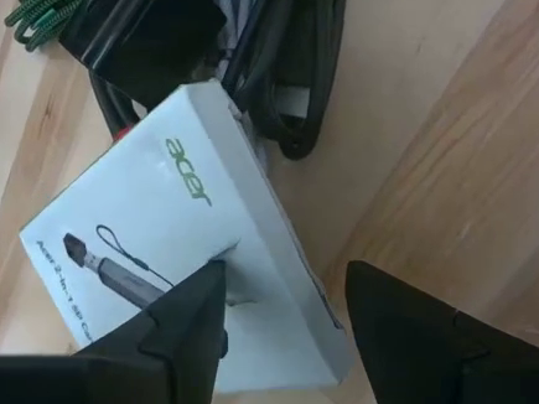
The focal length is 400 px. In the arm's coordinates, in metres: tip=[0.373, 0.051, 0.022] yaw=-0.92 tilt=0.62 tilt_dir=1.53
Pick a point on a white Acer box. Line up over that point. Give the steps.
White Acer box: at (186, 253)
Going straight down, the gripper lands at: (287, 274)
Offset right in the image ≈ -0.022 m
Offset up in the image ≈ 0.007 m
Image right, in the arm's axes = (cos(yaw), sin(yaw)) = (cos(-0.92), sin(-0.92)) = (0.606, -0.796)
Image up, in the arm's axes = (-sin(yaw), cos(yaw)) = (0.796, 0.606)
Move = offset right · image right + offset up · image up = -0.022 · (0.606, -0.796) + 0.007 · (0.796, 0.606) = (-0.008, 0.022) m
Target = tip + move = (0.373, 0.051) + (-0.008, 0.022) = (0.365, 0.073) m
Distance to move = √((-0.008)² + 0.022²) = 0.023 m
Lined up before moving (within 0.02 m)? 0.023 ≥ 0.02, so no
